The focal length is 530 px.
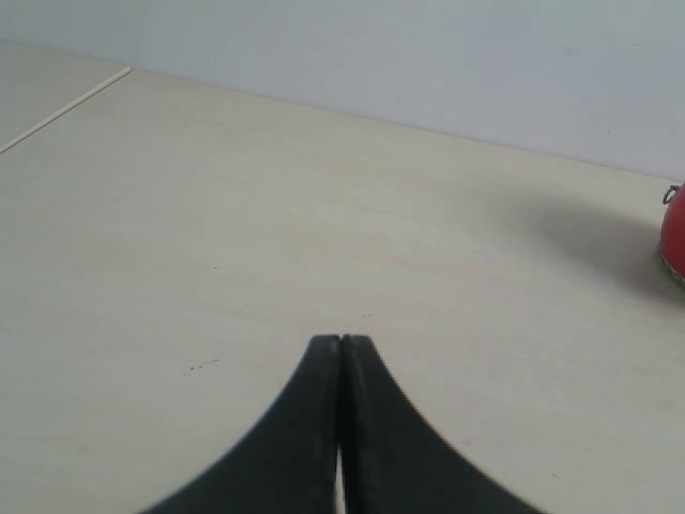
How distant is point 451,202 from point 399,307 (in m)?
0.177

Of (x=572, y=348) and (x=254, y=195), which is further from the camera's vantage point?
(x=254, y=195)

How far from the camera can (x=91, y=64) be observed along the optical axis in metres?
0.681

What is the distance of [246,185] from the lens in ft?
1.658

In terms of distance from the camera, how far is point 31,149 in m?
0.500

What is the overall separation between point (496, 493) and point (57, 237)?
416mm

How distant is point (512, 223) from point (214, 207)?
0.287m

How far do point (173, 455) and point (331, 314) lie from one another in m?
0.142

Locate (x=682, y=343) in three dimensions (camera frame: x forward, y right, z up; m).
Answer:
(0.415, 0.266, -0.086)

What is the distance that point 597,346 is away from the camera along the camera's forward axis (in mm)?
398

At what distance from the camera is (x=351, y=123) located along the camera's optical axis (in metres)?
0.660

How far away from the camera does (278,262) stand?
42.0 cm

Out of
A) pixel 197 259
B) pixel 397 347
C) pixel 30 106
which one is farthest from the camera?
pixel 30 106

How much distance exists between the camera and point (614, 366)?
38.2 centimetres

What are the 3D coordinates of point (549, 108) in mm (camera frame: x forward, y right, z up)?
(644, 253, 151)

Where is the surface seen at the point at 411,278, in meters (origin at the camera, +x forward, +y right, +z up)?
(0.428, 0.057, -0.038)

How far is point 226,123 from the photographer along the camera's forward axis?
60.7cm

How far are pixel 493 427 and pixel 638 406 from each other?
110 mm

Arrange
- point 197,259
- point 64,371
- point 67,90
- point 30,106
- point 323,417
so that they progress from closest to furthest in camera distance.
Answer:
point 323,417
point 64,371
point 197,259
point 30,106
point 67,90

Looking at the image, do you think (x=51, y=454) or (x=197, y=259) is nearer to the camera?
(x=51, y=454)

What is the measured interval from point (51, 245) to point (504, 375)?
1.118 feet

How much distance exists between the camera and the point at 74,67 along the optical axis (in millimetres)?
667

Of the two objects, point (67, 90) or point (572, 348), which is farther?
point (67, 90)
